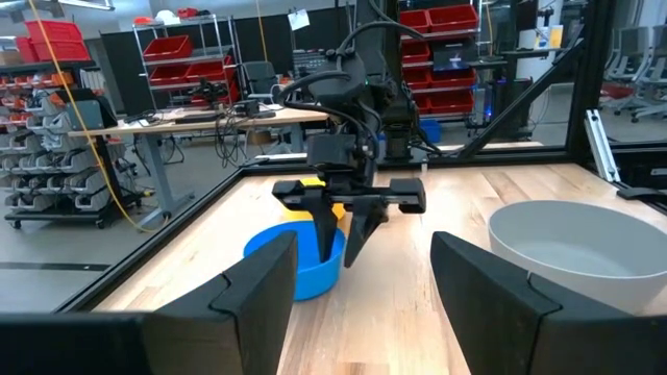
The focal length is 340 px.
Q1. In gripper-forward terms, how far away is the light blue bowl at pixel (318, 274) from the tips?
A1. Moving straight along its axis, the tool tip reaches the level of the light blue bowl at pixel (318, 274) after 21.3 centimetres.

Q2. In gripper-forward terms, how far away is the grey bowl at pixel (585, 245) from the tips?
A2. Moving straight along its axis, the tool tip reaches the level of the grey bowl at pixel (585, 245) after 25.2 centimetres.

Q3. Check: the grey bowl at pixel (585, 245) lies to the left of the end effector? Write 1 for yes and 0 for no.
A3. 0

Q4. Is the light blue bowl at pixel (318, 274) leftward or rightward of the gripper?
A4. With the gripper as reference, the light blue bowl at pixel (318, 274) sits to the left.

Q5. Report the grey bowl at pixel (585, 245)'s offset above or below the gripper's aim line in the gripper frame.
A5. In the gripper's frame, the vertical correction needed to align with the grey bowl at pixel (585, 245) is 13.9 centimetres down.

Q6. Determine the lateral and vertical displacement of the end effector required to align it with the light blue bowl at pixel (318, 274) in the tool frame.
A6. To line the gripper up with the light blue bowl at pixel (318, 274) in its own frame, it should move 3.0 centimetres to the left and 15.2 centimetres down.

